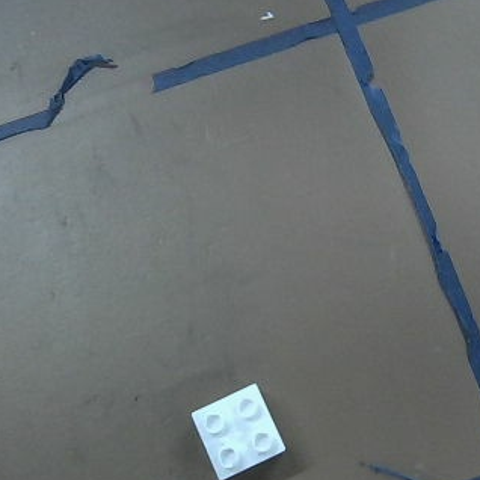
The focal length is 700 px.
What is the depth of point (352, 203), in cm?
34.2
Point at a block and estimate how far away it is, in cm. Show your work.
Position in the image: (236, 426)
Edge pixels: (223, 399), (253, 465)
Size in pixels = sqrt((253 - 223)**2 + (465 - 399)**2) = 72 px
Actual size ~ 3.1 cm
Depth = focal length * actual size / size in pixels = 700 * 3.1 / 72 = 30.1 cm
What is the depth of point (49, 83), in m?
0.366
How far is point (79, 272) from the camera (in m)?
0.344
